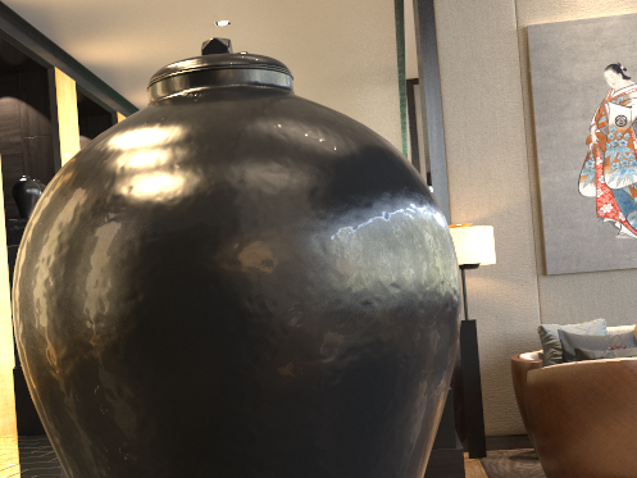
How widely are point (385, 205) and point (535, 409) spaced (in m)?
4.27

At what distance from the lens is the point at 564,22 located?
276 inches

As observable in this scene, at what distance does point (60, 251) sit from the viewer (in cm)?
69

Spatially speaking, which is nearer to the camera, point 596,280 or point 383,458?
point 383,458

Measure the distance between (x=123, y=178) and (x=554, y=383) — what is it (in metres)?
4.19

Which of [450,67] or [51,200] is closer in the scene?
[51,200]

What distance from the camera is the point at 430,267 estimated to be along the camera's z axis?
71 cm

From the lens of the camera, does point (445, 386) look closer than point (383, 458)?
No

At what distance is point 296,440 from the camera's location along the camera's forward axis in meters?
0.66

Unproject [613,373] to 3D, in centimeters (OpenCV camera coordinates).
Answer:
(115, 53, 453)

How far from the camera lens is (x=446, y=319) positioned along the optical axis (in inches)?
28.7

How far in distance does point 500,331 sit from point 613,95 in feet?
5.05

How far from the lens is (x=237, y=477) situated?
662mm

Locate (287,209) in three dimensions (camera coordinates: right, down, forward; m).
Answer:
(-0.02, -0.02, 0.66)

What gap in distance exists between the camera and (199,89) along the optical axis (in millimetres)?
758

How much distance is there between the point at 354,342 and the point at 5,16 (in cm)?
1197

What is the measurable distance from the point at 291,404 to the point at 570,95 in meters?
6.57

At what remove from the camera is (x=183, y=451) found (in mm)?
660

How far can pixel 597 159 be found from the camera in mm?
6934

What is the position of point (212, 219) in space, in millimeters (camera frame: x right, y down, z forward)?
(-61, -11, 654)

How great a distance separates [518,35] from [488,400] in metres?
2.21

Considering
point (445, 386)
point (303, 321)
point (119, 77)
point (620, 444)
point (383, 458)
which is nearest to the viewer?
point (303, 321)

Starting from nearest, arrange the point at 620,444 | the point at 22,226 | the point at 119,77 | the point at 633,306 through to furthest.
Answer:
the point at 620,444, the point at 633,306, the point at 22,226, the point at 119,77
